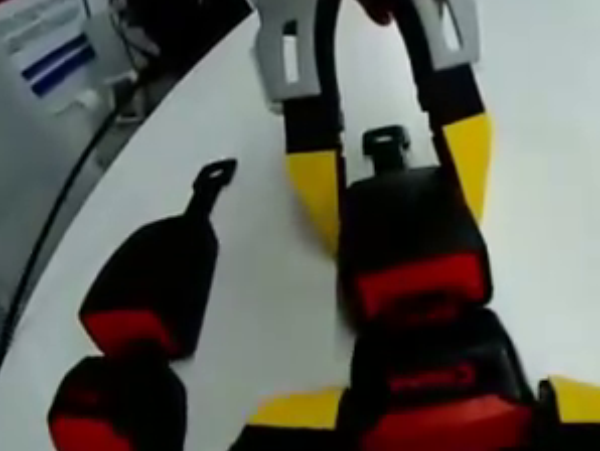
- Is distance camera to point (377, 270) smaller than 2 inches? Answer in JSON.
- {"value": false}
- Of the two, point (160, 152) and point (419, 365), which is closest to the camera? Answer in JSON.
- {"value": "point (419, 365)"}
- which of point (548, 101) and point (242, 282) does the camera see from farther away
Answer in JSON.
- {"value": "point (548, 101)"}
